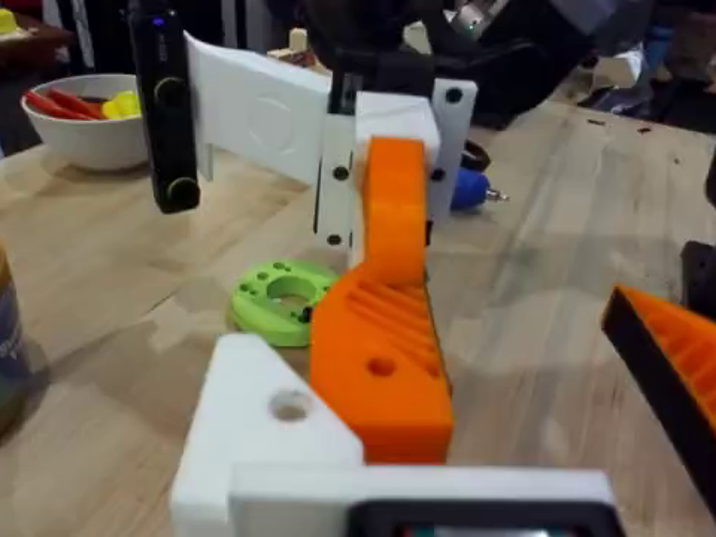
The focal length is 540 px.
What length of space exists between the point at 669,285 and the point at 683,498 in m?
0.24

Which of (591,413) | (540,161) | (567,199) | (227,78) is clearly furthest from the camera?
(540,161)

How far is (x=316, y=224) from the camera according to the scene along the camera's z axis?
0.28 m

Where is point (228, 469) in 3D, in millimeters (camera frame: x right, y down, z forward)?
(-27, 41, 111)

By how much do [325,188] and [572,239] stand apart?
373mm

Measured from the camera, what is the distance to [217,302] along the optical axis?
433mm

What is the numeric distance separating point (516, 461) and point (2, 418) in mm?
305

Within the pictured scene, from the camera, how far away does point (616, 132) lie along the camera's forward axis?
0.82 m

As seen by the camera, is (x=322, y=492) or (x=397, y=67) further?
(x=397, y=67)

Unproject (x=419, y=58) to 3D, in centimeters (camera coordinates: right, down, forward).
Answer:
(2.8, -9.6, 24.9)

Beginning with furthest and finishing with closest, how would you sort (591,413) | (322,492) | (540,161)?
(540,161)
(591,413)
(322,492)

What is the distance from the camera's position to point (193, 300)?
43.3 cm

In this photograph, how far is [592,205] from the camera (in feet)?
2.04

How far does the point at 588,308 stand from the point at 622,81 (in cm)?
86.5

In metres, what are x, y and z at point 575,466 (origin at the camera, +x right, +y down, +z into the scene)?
(0.134, 0.122, 0.334)

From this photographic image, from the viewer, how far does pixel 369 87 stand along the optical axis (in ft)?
0.81

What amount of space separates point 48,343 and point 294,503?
13.83 inches

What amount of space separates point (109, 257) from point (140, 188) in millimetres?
126

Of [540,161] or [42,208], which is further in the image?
[540,161]

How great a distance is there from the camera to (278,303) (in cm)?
40.5

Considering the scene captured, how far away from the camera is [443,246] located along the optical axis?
0.52m

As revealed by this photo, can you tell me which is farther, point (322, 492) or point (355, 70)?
point (355, 70)

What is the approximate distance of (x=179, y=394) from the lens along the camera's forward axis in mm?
356
